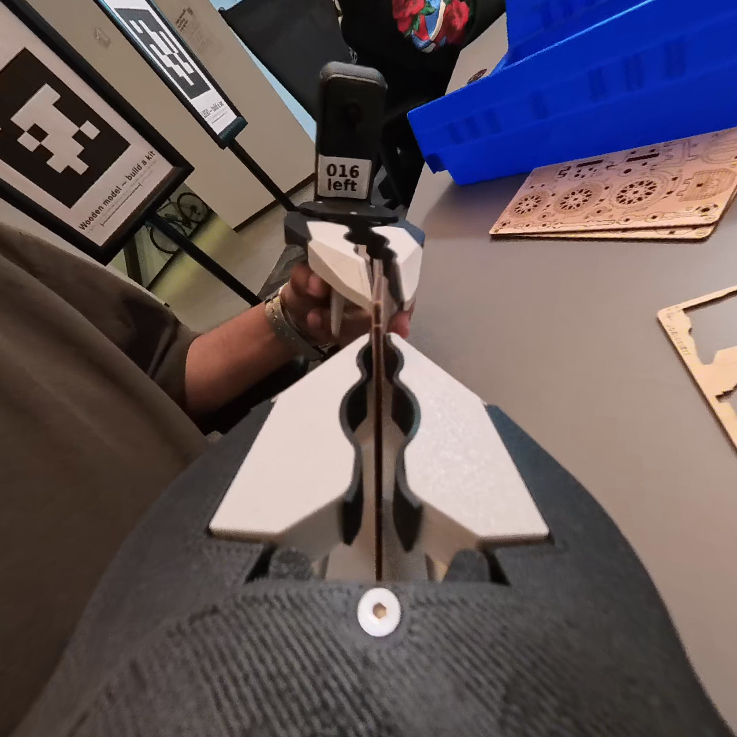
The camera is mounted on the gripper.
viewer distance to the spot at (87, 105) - 58.2 cm
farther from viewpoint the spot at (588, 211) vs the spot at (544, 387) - the spot at (588, 211)
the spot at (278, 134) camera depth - 377.0 cm
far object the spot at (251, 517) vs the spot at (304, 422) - the spot at (304, 422)
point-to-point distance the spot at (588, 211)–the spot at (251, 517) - 32.3 cm
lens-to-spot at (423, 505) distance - 6.9 cm
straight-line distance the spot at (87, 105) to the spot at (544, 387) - 79.1 cm
